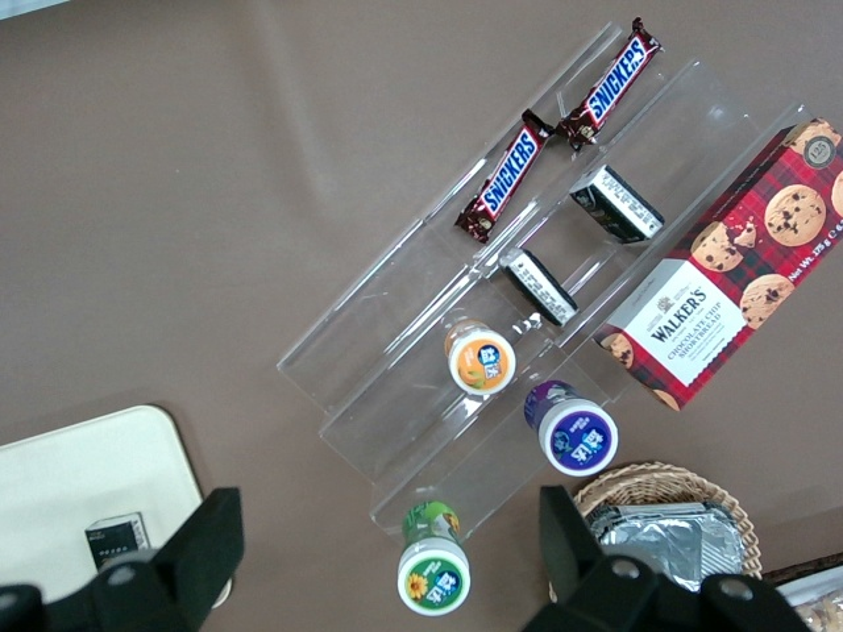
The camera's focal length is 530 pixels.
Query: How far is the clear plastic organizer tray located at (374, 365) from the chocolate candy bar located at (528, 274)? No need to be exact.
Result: 220 mm
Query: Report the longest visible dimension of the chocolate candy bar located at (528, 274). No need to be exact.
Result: 79 mm
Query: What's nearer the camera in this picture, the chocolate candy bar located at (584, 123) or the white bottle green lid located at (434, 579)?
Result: the white bottle green lid
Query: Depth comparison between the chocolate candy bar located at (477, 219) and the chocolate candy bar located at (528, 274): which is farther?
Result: the chocolate candy bar located at (477, 219)
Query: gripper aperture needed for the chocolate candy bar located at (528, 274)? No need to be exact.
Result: 27 mm
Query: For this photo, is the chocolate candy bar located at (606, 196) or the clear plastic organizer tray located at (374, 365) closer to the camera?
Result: the chocolate candy bar
